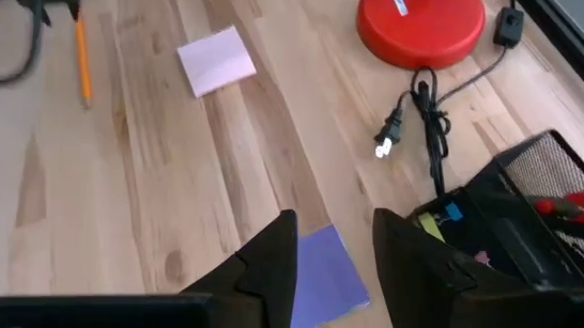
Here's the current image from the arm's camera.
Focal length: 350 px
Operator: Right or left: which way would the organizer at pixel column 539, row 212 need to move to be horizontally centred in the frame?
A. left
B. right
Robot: A.
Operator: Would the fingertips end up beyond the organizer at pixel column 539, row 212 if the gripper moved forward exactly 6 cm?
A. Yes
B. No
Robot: B.
